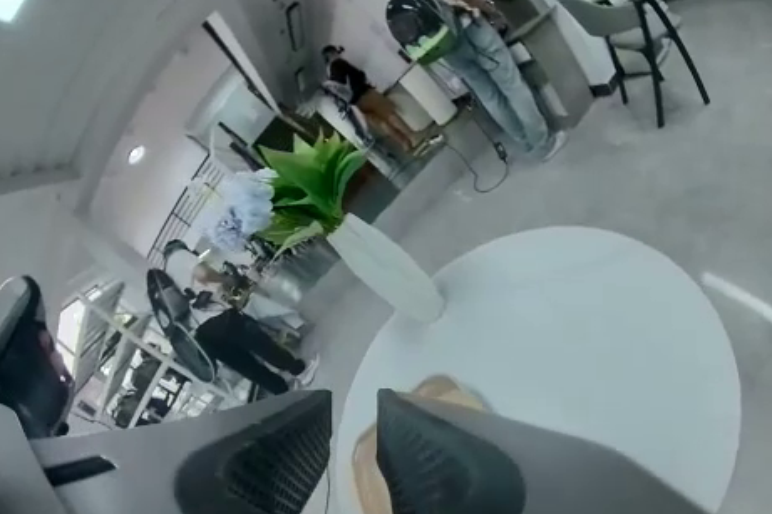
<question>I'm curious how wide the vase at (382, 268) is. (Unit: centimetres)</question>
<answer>7.0</answer>
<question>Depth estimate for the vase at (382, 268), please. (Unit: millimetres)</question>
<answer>340</answer>
